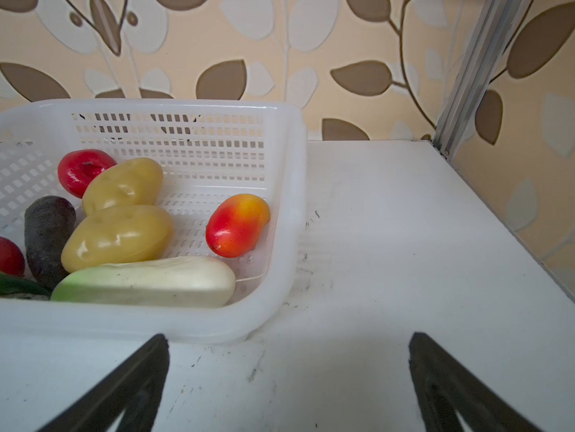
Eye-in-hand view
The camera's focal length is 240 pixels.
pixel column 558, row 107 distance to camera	29 centimeters
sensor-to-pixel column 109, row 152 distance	33 centimeters
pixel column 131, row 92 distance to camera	45 centimeters
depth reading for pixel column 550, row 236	30 centimeters
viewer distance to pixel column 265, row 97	44 centimeters
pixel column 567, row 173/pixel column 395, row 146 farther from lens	pixel column 395, row 146
